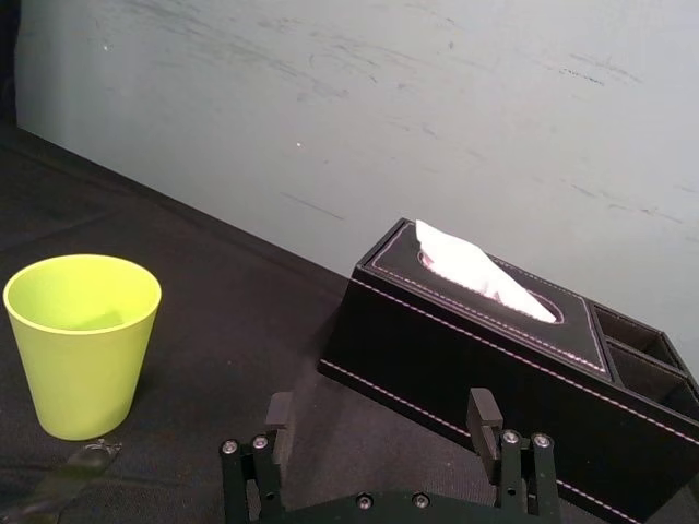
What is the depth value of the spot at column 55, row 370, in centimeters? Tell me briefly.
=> The spot at column 55, row 370 has a depth from the camera of 18.9 centimeters.
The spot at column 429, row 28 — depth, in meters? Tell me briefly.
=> The estimated depth of the spot at column 429, row 28 from the camera is 0.569 meters.
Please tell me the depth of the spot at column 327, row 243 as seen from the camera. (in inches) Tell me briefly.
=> The spot at column 327, row 243 sits 28.9 inches from the camera.
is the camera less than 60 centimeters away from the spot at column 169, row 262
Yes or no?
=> Yes
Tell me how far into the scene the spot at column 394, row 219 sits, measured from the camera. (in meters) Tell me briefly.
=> Measured from the camera, the spot at column 394, row 219 is 0.679 meters away.
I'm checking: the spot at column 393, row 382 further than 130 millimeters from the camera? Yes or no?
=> Yes
